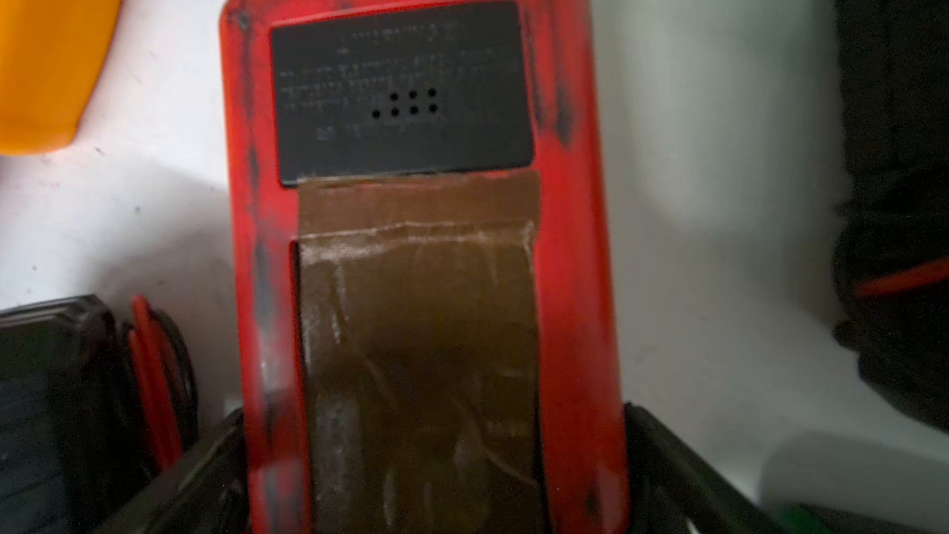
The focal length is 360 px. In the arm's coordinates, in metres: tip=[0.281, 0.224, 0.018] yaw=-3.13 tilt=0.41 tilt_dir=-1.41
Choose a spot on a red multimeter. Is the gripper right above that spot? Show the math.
Red multimeter: at (403, 84)
Where the gripper would land: (439, 406)
Gap right in the picture ≈ -0.006 m
Gap up in the picture ≈ 0.078 m
Picture right, in the arm's axes = (cos(yaw), sin(yaw)) = (cos(-3.13), sin(-3.13)) = (-1.000, -0.012)
Picture up, in the arm's axes = (-sin(yaw), cos(yaw)) = (0.012, -1.000)
Move = gap right * picture right + gap up * picture up = -0.006 * (-1.000, -0.012) + 0.078 * (0.012, -1.000) = (0.007, -0.078) m
New position = tip + move = (0.281, 0.224) + (0.007, -0.078) = (0.288, 0.146) m
Distance to move = sqrt(0.007^2 + (-0.078)^2) = 0.078 m
Lined up (within 0.02 m)? 0.078 >= 0.02, so no
